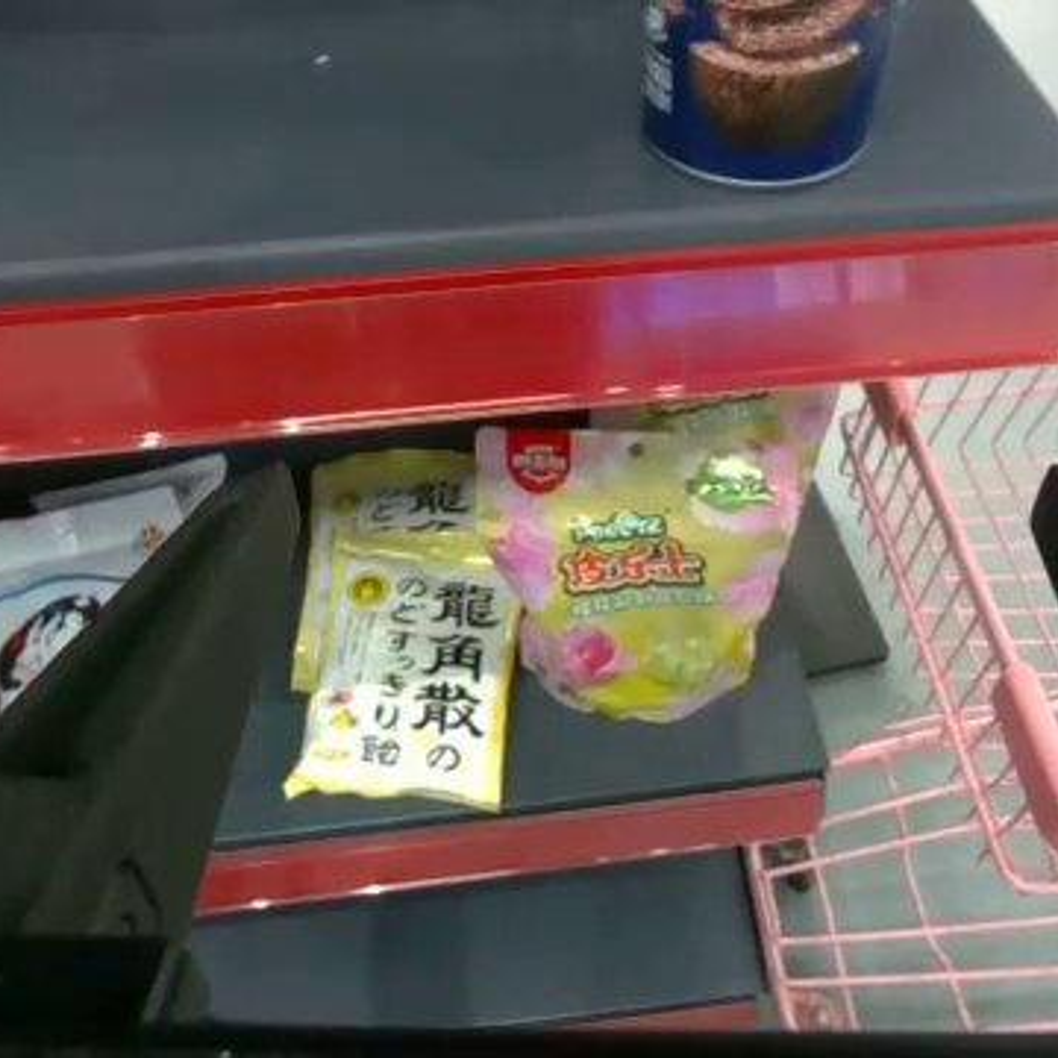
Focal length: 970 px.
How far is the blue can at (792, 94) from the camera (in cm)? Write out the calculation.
True span ≈ 6.0 cm
Edges: (645, 94), (877, 94)
Span in the image = 877 − 645 = 232 px
Distance from the camera = focal length × true span / span in the image = 970 × 6.0 / 232 = 25.1 cm
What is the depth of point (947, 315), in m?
0.265
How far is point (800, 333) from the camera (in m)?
0.262
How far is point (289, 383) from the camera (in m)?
0.252
